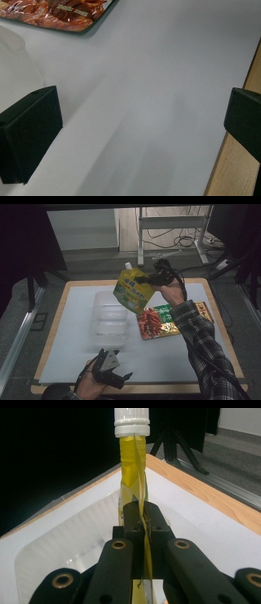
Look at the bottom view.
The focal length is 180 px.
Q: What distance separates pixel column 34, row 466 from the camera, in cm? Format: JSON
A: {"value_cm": 109.7}
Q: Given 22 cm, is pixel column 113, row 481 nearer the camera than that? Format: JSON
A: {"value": false}
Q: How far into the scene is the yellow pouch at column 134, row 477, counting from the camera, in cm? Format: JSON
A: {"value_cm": 11.1}
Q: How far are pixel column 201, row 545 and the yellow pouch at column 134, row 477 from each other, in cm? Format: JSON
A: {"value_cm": 26.4}
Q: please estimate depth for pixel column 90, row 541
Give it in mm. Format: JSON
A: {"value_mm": 365}
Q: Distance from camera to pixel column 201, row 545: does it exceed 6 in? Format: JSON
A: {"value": true}
